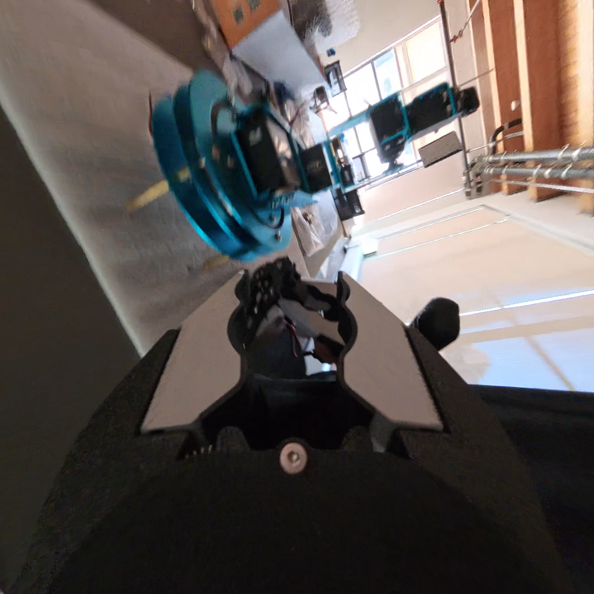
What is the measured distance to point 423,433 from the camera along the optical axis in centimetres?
6.0

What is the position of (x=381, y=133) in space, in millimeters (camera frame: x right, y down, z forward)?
(72, -140, 213)

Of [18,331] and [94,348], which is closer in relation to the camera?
[18,331]

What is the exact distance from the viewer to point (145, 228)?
0.590 feet

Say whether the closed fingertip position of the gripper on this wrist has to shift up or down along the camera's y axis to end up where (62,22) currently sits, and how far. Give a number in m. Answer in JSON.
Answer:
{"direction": "up", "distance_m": 0.162}

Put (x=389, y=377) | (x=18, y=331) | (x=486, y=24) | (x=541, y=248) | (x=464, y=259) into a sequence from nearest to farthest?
(x=389, y=377) → (x=18, y=331) → (x=541, y=248) → (x=464, y=259) → (x=486, y=24)

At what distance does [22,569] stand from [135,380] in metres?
0.105

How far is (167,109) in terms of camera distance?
0.139 metres

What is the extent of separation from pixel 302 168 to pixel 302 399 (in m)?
0.206

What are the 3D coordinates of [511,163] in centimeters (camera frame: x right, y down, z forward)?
(338.6, -210.7, 393.3)

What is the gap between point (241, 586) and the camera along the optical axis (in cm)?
3.7

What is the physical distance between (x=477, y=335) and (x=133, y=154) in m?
2.659

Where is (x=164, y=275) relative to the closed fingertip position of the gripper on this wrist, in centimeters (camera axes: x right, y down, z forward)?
(-9.8, -0.2, 3.2)

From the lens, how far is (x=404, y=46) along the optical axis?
4724 mm

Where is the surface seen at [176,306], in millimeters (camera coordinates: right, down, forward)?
(-91, 7, 188)

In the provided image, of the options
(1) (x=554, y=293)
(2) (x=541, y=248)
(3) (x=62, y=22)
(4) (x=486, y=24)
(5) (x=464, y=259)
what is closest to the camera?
(3) (x=62, y=22)

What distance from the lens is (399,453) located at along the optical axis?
0.201 ft

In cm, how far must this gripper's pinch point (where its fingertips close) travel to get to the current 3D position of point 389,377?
9.2

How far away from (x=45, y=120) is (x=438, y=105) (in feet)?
0.869

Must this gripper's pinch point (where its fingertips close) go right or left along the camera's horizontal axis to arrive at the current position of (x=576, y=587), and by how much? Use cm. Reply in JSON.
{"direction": "right", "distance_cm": 17.0}

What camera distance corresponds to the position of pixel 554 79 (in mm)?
3146

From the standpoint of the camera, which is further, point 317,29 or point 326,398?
point 317,29

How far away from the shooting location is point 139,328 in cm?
16.1

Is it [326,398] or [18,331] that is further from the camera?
[326,398]

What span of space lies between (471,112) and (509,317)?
266.4 centimetres

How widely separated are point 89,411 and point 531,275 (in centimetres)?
339.3

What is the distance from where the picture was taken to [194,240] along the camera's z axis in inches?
8.60
